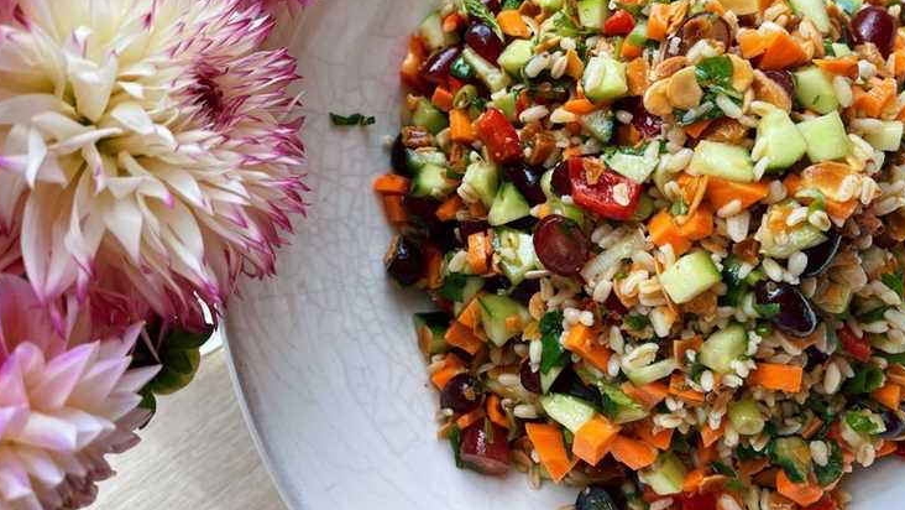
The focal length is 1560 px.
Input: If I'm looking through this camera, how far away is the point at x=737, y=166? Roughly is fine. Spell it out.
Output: forty-six centimetres
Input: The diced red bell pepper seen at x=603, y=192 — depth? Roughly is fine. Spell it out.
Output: forty-seven centimetres
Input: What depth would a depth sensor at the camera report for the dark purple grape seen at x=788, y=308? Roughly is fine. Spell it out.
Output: forty-five centimetres
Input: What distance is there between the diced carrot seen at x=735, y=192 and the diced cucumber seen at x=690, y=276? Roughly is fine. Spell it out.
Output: three centimetres
